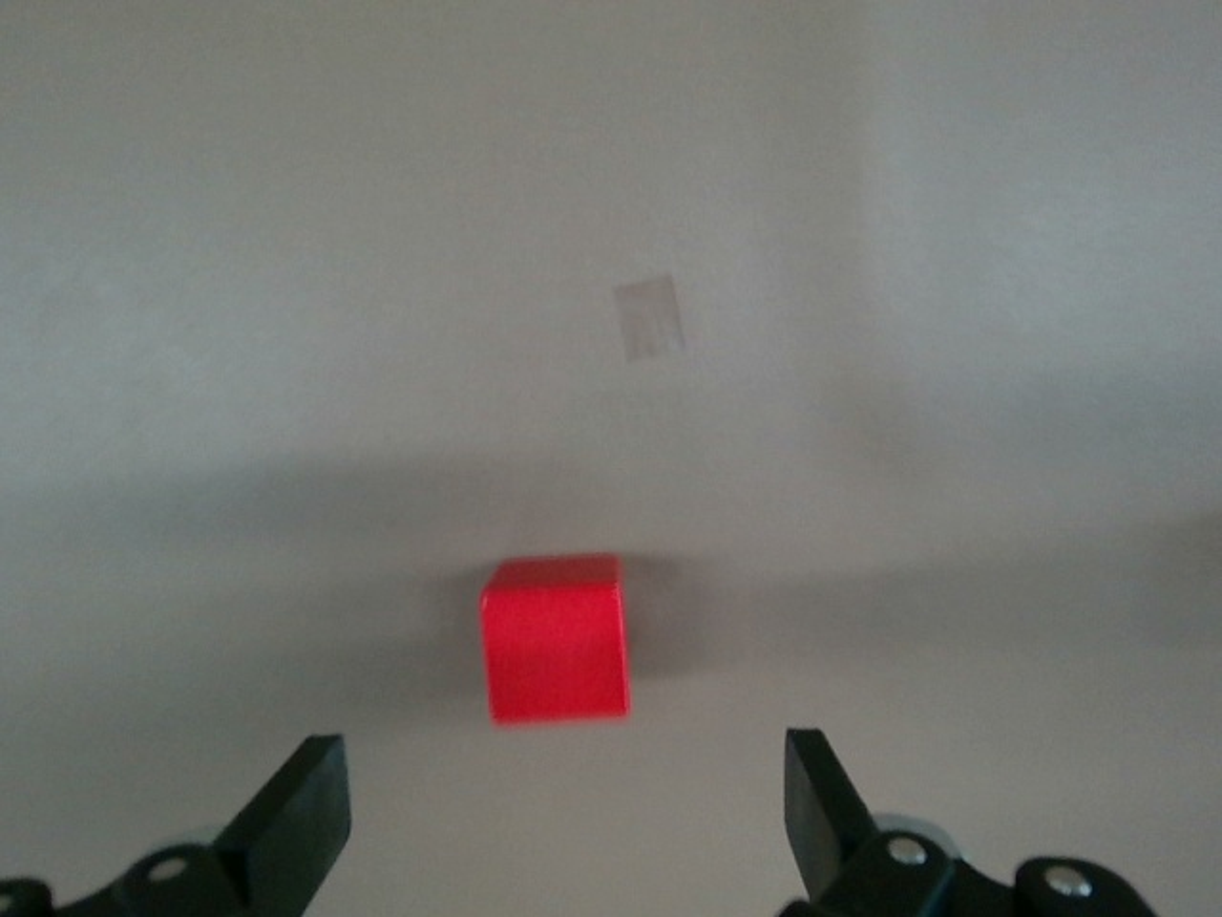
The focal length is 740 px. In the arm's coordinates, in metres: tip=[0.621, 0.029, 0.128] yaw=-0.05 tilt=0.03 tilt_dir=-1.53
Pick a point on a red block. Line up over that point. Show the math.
Red block: pixel (548, 610)
Going straight down, the gripper lands at: (586, 612)
Gap right in the image ≈ -0.013 m
Gap up in the image ≈ 0.001 m
Image right, in the arm's axes = (cos(yaw), sin(yaw)) = (cos(-0.05), sin(-0.05)) = (0.999, -0.050)
Image up, in the arm's axes = (-sin(yaw), cos(yaw)) = (0.050, 0.999)
Move = gap right × image right + gap up × image up = -0.013 × (0.999, -0.050) + 0.001 × (0.050, 0.999) = (-0.013, 0.002) m
New position = tip + move = (0.621, 0.029) + (-0.013, 0.002) = (0.608, 0.031) m
Length of the move = √((-0.013)² + 0.002²) = 0.013 m
Lined up before the move (within 0.02 m)? 0.013 < 0.02, so yes
